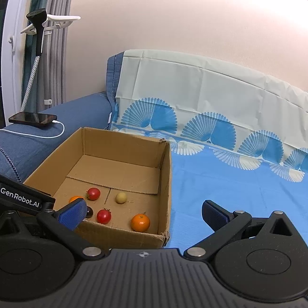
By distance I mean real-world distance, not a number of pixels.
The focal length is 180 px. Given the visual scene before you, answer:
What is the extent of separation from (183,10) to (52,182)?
105.5cm

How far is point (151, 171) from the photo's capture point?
1.832 feet

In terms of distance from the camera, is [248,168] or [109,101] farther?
[109,101]

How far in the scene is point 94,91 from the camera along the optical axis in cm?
107.0

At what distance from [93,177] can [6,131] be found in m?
0.293

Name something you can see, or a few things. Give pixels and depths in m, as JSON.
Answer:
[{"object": "sofa", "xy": [80, 111], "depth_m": 0.617}, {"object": "blue cloth", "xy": [253, 189], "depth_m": 0.580}]

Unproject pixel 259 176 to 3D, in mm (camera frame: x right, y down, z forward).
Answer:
(455, 94, 662)

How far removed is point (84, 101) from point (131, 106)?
228 mm

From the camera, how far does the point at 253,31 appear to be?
720 mm

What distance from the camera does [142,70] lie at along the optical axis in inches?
31.36

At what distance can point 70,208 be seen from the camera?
10.3cm

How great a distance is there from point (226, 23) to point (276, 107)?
0.540m

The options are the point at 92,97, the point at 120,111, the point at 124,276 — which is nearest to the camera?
the point at 124,276

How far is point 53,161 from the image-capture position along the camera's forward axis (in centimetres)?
38.7

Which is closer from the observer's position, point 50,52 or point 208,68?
point 208,68

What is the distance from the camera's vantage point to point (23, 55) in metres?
0.725

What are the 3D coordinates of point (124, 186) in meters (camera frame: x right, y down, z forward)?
(-0.080, 0.089, 0.479)

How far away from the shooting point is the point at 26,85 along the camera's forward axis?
0.795 meters
